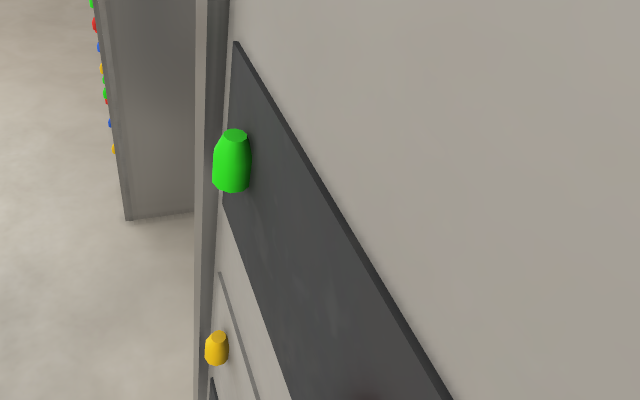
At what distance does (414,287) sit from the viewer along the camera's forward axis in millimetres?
185

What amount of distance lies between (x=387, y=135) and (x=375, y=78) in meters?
0.027

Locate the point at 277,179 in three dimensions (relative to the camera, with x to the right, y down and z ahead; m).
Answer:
(-0.032, -0.015, 0.314)

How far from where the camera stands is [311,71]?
25.0cm

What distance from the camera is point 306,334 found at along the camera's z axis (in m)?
0.302

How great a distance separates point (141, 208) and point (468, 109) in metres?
2.610

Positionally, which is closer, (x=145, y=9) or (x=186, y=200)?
(x=145, y=9)

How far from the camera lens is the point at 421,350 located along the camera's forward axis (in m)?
0.185

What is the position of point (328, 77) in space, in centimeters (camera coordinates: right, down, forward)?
(0.5, -6.7, 23.2)

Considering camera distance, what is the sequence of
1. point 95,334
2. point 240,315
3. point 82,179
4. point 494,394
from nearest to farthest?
1. point 494,394
2. point 240,315
3. point 95,334
4. point 82,179

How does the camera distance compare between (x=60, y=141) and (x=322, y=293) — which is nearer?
(x=322, y=293)

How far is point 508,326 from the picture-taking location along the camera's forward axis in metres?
0.141

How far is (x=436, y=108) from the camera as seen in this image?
158 millimetres

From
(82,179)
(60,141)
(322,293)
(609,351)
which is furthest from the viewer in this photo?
(60,141)

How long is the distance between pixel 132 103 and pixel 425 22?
2.142m

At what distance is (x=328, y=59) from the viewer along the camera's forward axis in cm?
22.9

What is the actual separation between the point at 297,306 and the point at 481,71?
0.223 m

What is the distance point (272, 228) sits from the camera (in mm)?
341

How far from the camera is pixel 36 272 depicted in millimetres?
2169

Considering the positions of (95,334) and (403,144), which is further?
(95,334)

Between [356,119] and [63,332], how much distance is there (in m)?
2.244

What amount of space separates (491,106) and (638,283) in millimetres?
64

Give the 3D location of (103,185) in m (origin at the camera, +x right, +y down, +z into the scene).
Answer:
(-1.381, -0.093, 2.697)
